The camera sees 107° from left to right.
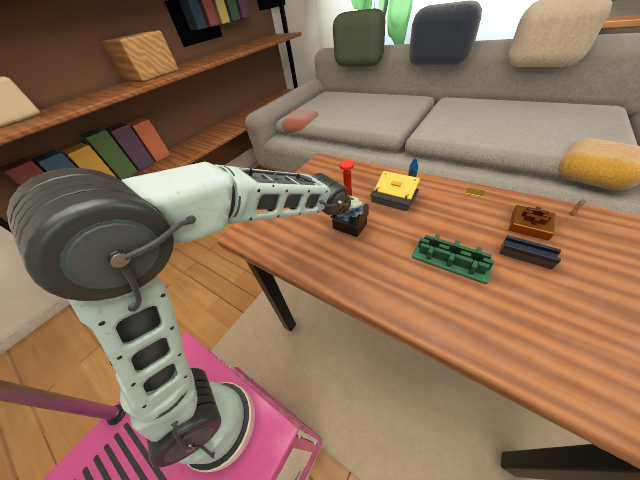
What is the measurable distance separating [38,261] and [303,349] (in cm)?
133.4

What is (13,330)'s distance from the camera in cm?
163.4

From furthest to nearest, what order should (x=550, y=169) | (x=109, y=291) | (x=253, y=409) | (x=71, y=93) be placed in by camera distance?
(x=71, y=93) → (x=550, y=169) → (x=253, y=409) → (x=109, y=291)

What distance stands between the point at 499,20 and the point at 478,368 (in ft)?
9.902

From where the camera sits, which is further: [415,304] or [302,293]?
[302,293]

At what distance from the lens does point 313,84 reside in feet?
8.340

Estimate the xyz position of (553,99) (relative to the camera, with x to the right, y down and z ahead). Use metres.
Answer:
(1.692, -1.018, 1.729)

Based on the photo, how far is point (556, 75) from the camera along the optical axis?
164.6 centimetres

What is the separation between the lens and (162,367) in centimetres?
35.5

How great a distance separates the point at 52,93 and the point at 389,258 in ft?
7.010

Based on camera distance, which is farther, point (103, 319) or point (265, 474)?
point (265, 474)

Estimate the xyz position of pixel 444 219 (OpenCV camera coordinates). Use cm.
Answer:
(42.0, -6.9, 80.5)

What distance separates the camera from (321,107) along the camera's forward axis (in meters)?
2.275

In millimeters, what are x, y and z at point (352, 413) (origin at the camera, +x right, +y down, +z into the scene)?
(155, 827, 1137)

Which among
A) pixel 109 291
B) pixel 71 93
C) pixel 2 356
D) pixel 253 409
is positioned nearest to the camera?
pixel 109 291

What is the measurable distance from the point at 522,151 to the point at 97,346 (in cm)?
287.5

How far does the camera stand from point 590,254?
64.7 cm

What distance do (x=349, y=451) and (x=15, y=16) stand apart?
269.8cm

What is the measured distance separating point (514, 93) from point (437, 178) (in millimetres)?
1584

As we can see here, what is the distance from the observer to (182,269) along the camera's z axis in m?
1.926

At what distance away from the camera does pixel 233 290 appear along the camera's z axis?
1.720 metres

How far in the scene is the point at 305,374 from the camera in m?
1.279

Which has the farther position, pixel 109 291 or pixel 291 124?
pixel 291 124
